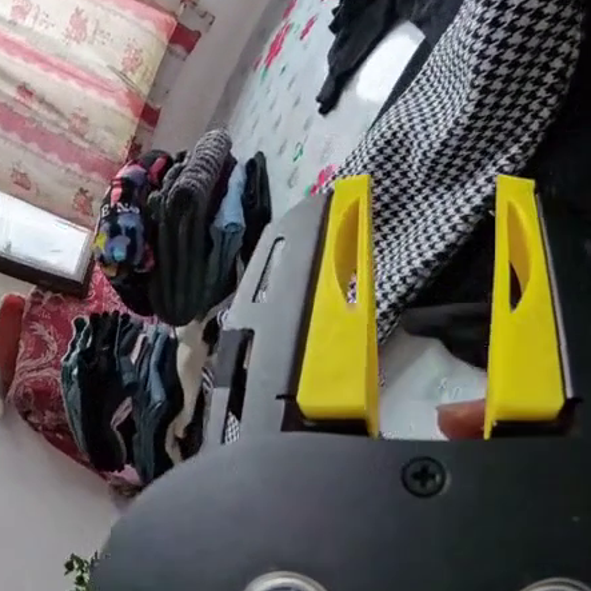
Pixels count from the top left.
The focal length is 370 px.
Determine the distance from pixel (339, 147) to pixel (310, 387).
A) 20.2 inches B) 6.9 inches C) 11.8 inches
A
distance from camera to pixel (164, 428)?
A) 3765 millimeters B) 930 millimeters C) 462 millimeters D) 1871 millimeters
B
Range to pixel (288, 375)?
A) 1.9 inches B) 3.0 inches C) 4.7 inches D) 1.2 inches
B
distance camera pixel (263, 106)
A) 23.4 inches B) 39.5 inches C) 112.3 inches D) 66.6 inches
B
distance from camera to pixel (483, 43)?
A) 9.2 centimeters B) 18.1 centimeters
B
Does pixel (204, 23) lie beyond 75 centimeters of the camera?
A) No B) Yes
B
